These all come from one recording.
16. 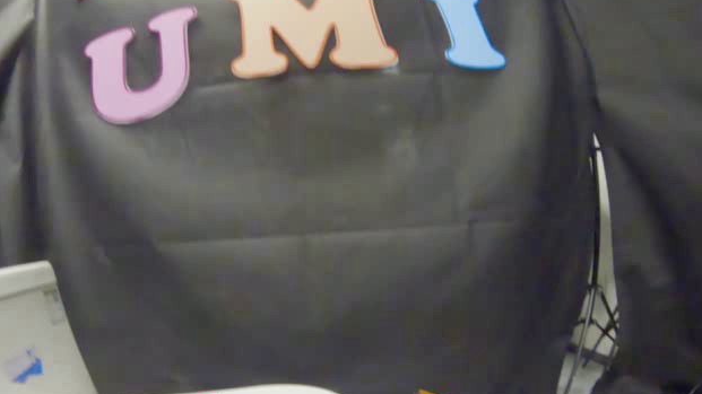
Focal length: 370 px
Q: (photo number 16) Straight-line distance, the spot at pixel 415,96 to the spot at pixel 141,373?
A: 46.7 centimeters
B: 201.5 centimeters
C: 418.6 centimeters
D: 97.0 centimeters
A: D: 97.0 centimeters
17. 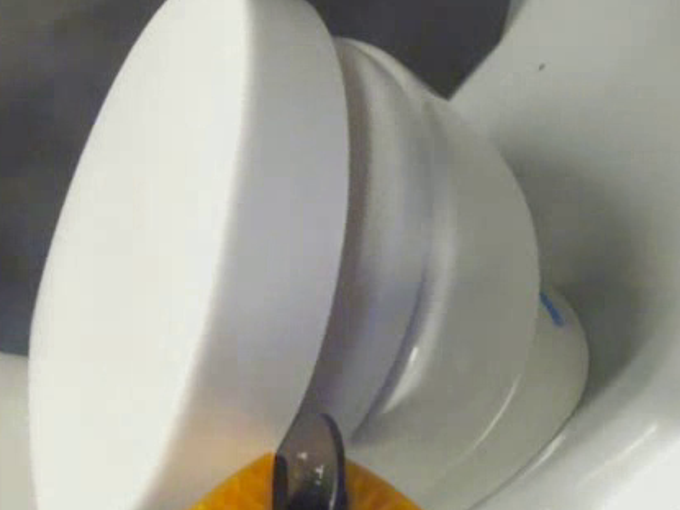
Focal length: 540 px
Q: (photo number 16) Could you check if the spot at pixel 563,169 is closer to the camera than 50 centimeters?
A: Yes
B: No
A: B: No
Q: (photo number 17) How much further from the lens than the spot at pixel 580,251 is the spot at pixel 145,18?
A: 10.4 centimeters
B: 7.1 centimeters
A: B: 7.1 centimeters
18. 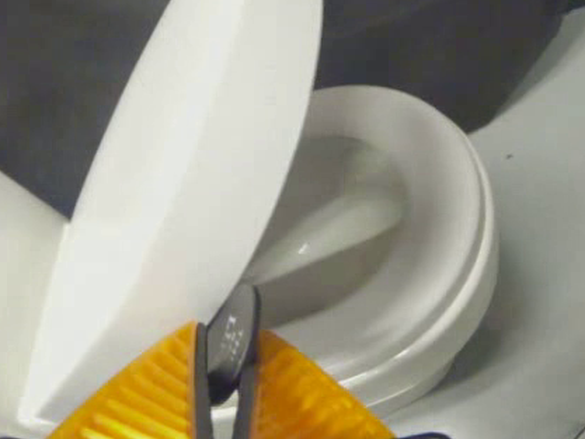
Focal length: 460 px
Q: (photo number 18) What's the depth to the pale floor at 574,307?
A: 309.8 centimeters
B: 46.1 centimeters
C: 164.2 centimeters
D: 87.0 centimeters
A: B: 46.1 centimeters
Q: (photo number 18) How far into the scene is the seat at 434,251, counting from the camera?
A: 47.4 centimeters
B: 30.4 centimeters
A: B: 30.4 centimeters
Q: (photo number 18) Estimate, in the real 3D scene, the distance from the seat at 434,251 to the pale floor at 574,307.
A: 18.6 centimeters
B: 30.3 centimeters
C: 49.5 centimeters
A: B: 30.3 centimeters
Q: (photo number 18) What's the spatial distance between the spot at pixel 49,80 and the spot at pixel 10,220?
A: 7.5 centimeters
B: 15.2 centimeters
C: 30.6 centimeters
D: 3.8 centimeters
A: C: 30.6 centimeters
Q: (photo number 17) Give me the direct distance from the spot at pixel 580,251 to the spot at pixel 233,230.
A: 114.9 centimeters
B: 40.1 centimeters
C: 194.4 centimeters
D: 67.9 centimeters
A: B: 40.1 centimeters
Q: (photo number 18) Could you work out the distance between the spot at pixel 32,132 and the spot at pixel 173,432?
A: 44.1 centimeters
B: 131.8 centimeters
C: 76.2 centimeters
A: C: 76.2 centimeters
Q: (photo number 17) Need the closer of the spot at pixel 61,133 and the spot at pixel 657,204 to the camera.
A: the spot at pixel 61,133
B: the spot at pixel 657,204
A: B: the spot at pixel 657,204
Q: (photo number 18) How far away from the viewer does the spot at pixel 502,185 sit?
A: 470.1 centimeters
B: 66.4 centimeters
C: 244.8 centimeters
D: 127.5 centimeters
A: B: 66.4 centimeters
